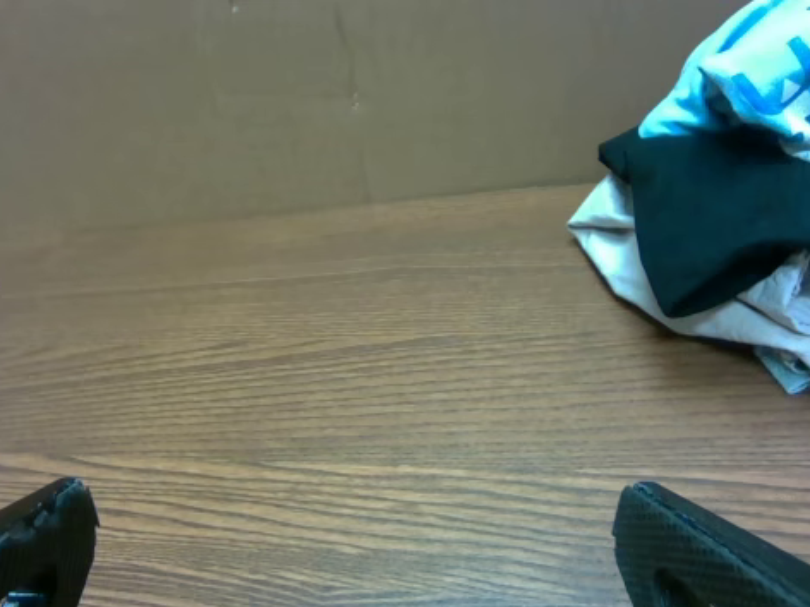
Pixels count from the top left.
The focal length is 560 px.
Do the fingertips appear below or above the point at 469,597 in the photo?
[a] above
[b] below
a
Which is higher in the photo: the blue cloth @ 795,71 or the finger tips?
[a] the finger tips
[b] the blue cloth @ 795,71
b
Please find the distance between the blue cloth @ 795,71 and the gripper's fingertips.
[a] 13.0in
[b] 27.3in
a
